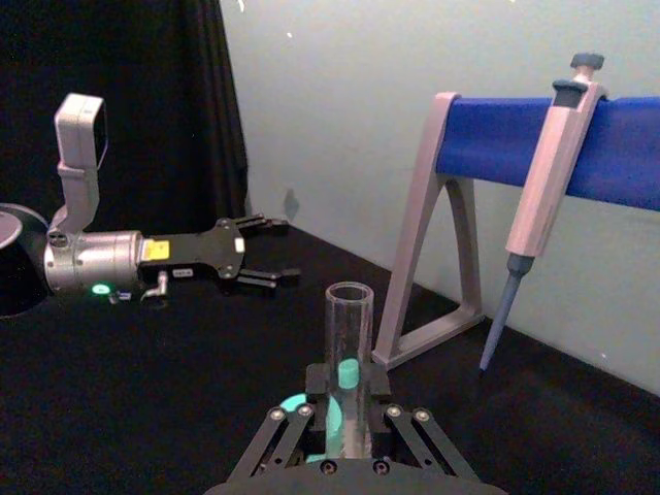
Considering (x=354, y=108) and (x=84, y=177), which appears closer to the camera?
(x=84, y=177)

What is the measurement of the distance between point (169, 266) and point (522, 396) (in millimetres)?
353

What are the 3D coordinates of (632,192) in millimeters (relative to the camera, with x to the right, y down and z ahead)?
(192, -35, 254)

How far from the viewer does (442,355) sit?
446 millimetres

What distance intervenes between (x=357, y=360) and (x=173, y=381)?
0.332 metres

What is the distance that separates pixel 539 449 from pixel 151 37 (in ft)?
3.252

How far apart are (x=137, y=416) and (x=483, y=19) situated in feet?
1.732

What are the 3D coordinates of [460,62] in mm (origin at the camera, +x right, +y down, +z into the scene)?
(154, -216, 469)

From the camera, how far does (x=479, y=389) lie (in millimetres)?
393

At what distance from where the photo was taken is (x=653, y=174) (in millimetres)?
245

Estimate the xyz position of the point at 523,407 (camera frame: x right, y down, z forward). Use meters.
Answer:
(0.179, 0.146, 0.368)

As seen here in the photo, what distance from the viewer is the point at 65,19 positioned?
783mm

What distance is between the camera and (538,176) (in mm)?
271

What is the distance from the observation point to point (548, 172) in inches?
10.54

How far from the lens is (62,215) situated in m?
0.335

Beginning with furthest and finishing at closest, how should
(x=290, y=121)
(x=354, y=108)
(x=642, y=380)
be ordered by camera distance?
1. (x=290, y=121)
2. (x=354, y=108)
3. (x=642, y=380)

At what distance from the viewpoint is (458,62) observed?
1.548ft

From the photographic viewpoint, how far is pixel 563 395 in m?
0.381

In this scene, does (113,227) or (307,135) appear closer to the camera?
(307,135)

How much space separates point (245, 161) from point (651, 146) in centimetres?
85.6

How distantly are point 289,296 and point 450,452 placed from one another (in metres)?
0.469

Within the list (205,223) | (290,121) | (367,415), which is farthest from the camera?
(205,223)

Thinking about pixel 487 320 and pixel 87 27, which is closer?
pixel 487 320
